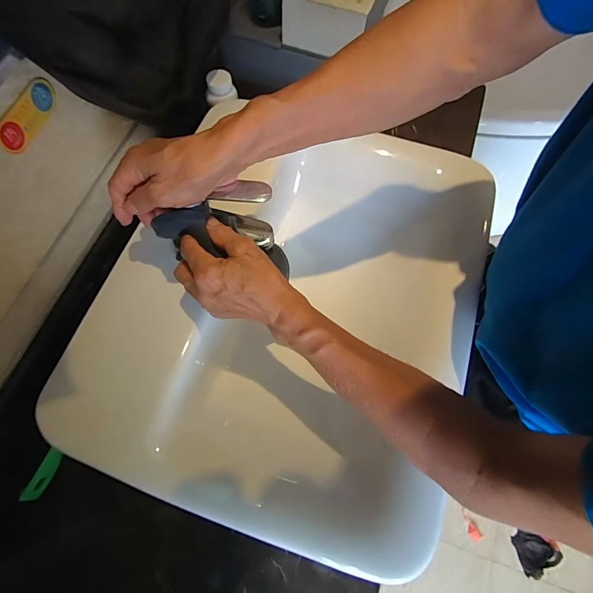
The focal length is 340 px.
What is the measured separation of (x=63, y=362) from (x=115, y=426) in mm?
94

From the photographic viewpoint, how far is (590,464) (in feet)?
0.591

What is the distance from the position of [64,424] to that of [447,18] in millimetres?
499

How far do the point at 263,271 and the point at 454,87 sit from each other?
22.0 centimetres

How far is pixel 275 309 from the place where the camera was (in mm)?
308

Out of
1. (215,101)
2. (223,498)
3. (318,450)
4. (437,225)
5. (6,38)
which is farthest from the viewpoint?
(215,101)

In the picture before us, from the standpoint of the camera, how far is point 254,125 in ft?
0.957

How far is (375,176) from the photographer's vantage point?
0.548m

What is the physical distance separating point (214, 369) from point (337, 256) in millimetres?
265

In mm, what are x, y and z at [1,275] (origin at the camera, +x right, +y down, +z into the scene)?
(-298, -20, 332)

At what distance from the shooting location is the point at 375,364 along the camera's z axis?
0.940ft

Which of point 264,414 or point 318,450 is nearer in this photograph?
point 318,450

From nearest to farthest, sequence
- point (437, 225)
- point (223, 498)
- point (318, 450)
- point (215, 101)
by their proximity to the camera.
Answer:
point (223, 498)
point (318, 450)
point (437, 225)
point (215, 101)

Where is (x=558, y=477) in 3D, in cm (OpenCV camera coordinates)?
(15.2, 10.7, 19.9)

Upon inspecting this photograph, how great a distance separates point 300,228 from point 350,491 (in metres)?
0.395

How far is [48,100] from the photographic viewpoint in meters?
0.329

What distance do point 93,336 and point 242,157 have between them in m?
0.266

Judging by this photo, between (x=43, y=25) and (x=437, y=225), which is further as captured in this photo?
(x=437, y=225)

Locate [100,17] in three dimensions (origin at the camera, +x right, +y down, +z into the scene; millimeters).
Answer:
(-169, -238, 298)

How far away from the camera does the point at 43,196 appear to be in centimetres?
35.4

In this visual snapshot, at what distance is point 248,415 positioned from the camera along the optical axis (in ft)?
1.428

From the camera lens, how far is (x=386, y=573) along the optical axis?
309mm

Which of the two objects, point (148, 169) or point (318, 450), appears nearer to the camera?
point (148, 169)
